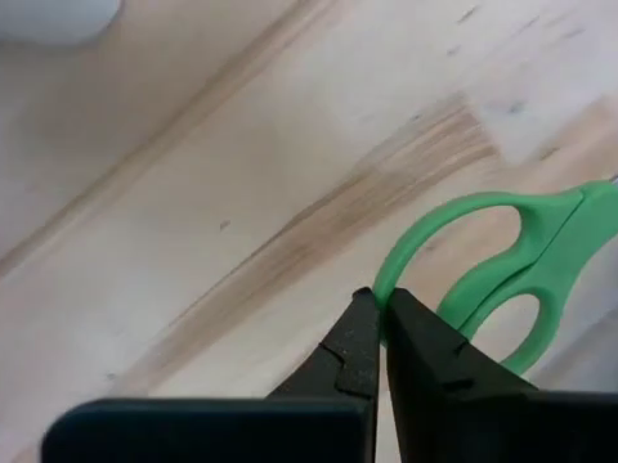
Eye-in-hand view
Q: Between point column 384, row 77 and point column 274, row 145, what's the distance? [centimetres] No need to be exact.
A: 5 cm
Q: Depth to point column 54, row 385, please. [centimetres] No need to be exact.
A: 16 cm
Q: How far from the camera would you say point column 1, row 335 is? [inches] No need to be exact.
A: 6 in
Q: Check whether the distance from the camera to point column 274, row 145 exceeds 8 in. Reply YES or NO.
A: NO
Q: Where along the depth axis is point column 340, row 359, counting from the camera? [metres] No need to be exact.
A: 0.07 m
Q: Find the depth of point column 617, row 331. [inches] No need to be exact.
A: 7 in
